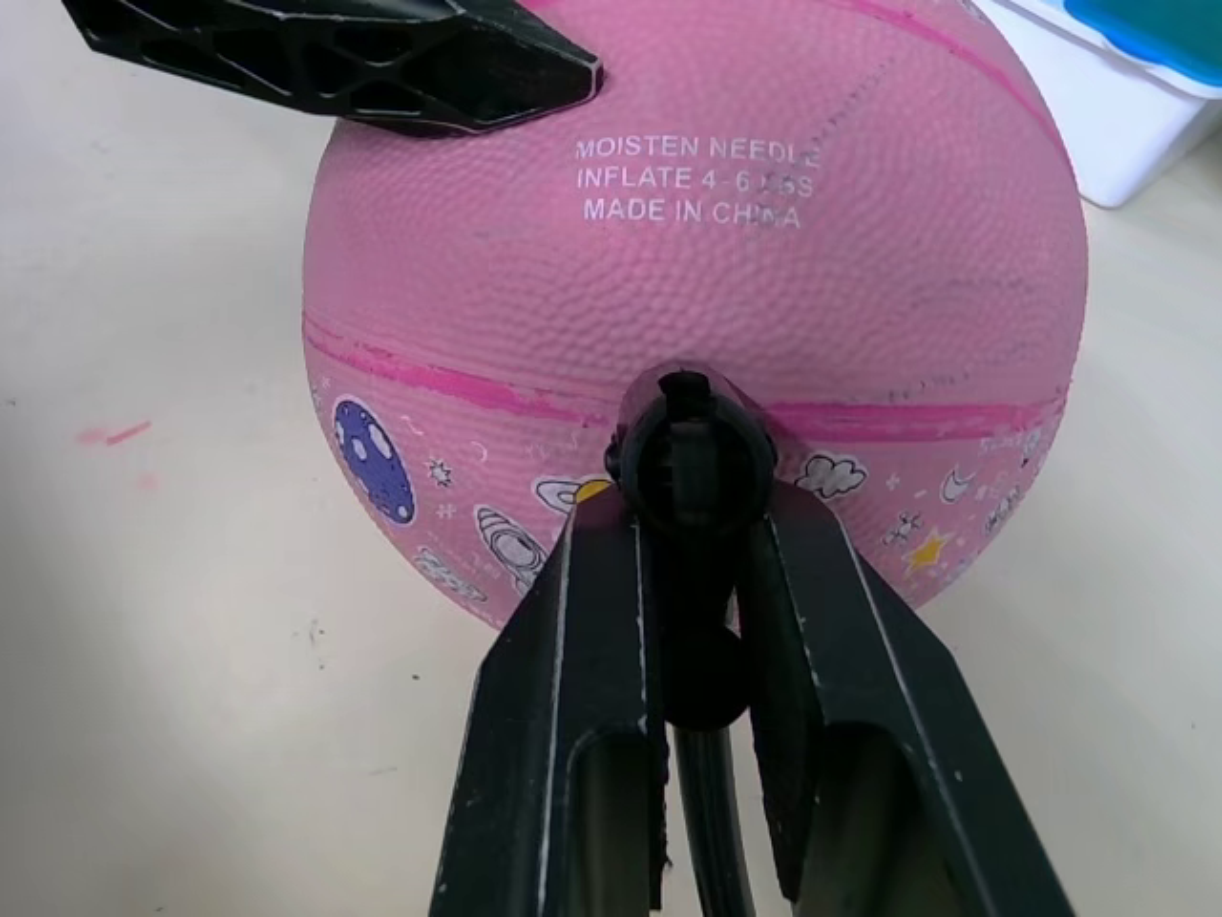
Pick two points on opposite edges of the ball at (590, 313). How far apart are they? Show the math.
True span ≈ 13.0 cm
Edge pixels: (304, 313), (1081, 313)
Span in the image = 1081 - 304 = 777 px
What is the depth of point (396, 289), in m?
0.11
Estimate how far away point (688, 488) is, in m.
0.08
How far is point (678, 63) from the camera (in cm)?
9.5
